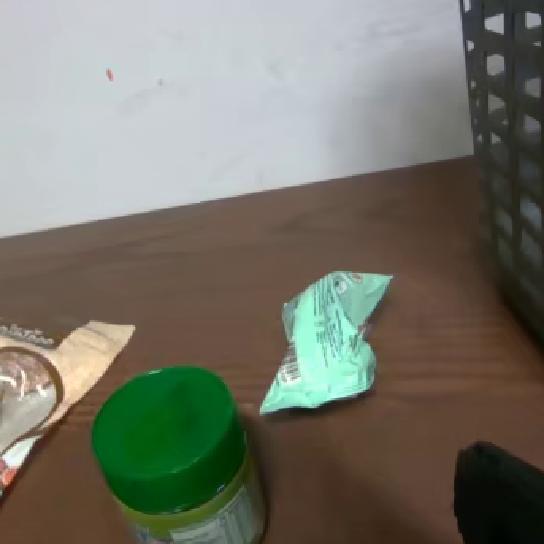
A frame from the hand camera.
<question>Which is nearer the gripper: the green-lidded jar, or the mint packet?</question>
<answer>The green-lidded jar</answer>
